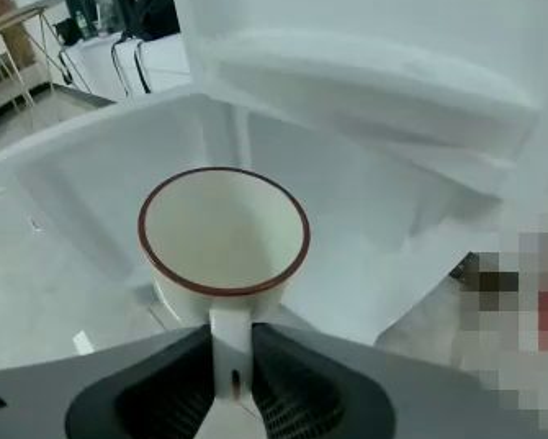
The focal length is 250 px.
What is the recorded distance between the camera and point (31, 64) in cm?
179.3

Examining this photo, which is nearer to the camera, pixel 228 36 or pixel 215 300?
pixel 215 300

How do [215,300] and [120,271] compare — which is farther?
[120,271]

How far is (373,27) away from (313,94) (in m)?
0.063

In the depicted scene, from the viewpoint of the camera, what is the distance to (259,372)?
9.4 cm

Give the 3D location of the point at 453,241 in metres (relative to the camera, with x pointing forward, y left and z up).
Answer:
(0.214, -0.171, -0.022)

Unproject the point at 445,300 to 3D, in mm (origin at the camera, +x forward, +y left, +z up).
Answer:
(490, -379, -179)

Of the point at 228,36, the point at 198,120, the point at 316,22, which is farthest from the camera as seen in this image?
the point at 198,120

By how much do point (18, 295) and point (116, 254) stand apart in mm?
489

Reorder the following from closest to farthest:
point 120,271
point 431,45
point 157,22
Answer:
point 431,45, point 120,271, point 157,22

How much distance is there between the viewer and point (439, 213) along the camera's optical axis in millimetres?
209

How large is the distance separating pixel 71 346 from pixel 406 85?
0.737m

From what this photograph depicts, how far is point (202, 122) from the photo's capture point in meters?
0.280

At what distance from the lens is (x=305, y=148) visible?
0.269 m

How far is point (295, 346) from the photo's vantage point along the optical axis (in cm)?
8.7

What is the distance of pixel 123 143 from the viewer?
0.853ft

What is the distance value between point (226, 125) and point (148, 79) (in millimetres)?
817

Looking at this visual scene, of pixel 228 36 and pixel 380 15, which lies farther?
pixel 228 36

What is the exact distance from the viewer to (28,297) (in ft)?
1.599

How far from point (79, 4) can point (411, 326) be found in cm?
290.4

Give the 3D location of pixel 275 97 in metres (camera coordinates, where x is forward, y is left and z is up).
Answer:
(0.195, -0.003, 0.103)

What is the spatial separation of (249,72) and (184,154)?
6.32 inches

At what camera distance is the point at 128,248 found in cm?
40.3
